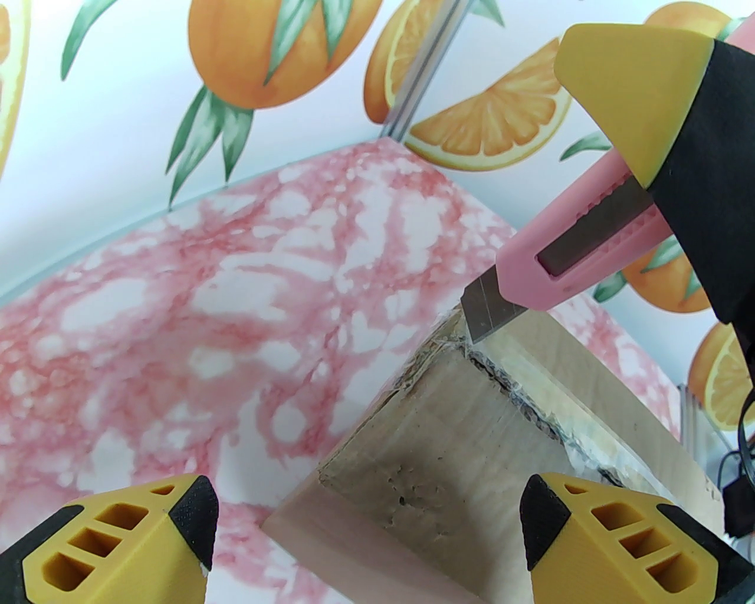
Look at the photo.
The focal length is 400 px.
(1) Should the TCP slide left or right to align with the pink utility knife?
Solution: right
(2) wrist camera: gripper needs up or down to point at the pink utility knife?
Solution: up
